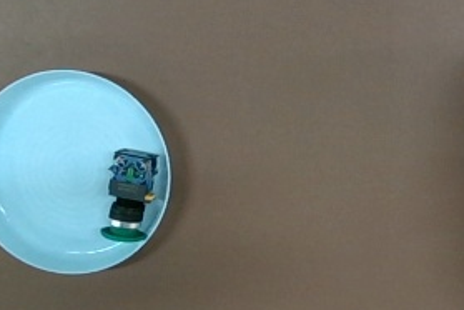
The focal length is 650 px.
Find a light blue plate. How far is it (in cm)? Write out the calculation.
Location: (44, 142)
Edges: (68, 70), (68, 272)
Apparent size = 272 − 70 = 202 px
Actual size ≈ 18.3 cm
Distance = focal length × actual size ÷ apparent size = 650 × 18.3 ÷ 202 = 58.9 cm
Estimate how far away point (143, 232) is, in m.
0.575
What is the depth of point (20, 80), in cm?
56.2
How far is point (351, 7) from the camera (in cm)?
56.9
